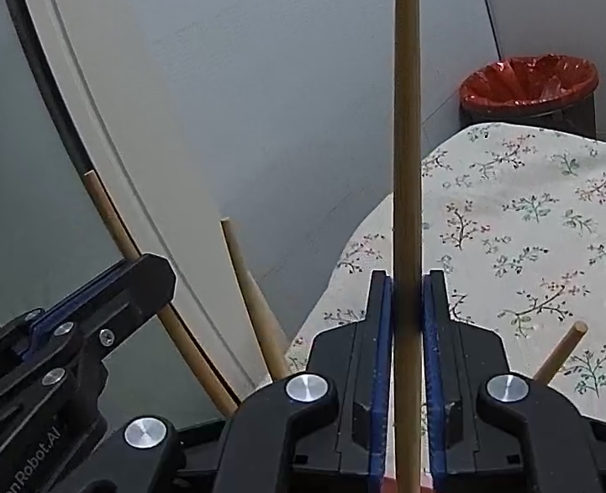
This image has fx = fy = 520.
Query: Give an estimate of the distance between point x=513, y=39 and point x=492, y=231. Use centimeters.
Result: 68.5 centimeters.
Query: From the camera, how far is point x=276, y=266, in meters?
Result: 0.642 meters.
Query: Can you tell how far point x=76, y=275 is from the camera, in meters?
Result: 0.353 meters.
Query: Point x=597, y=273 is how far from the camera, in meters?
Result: 0.386 meters.
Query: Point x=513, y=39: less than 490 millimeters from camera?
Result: No.
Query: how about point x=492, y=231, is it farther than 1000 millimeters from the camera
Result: No.
